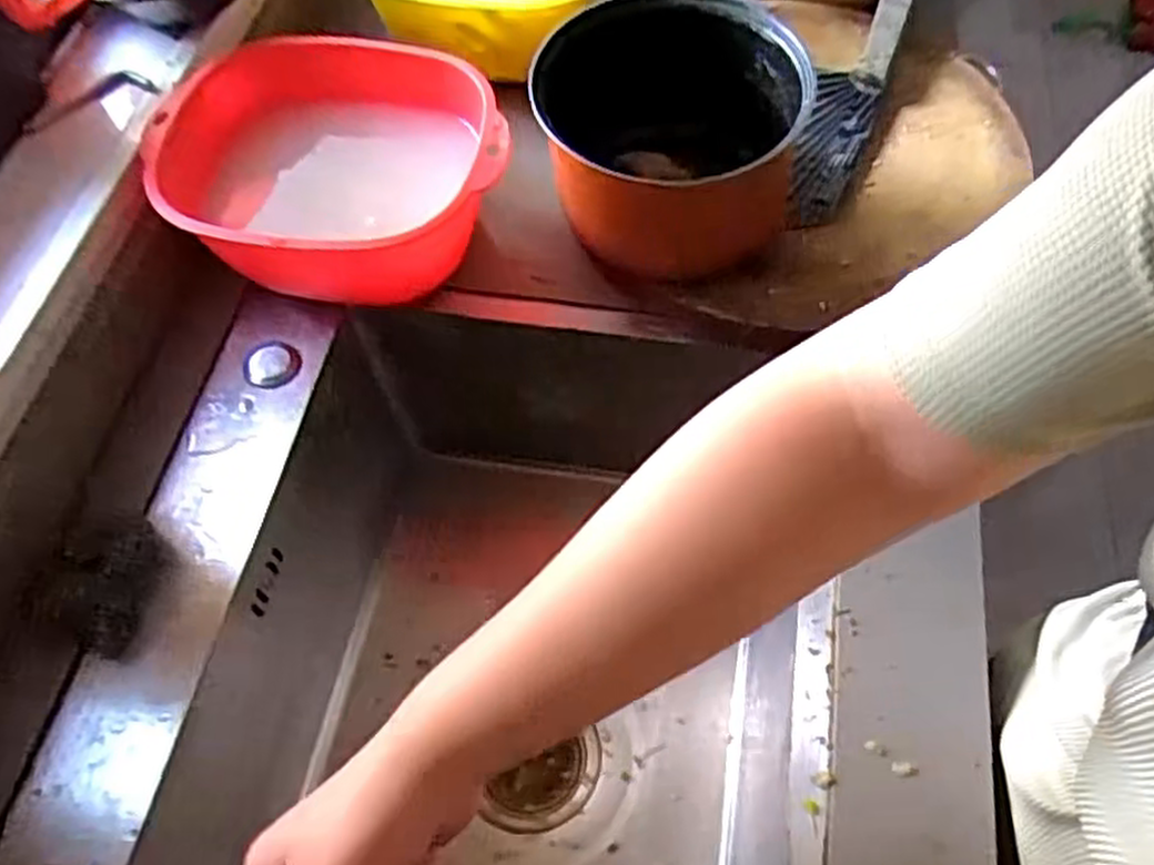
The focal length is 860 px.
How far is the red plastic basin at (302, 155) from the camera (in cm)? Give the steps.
Edge pixels: (140, 169), (507, 169)
True size ≈ 27.2 cm
Size in pixels = 507 − 140 = 367 px
Depth = focal length × true size ÷ size in pixels = 860 × 27.2 ÷ 367 = 63.7 cm
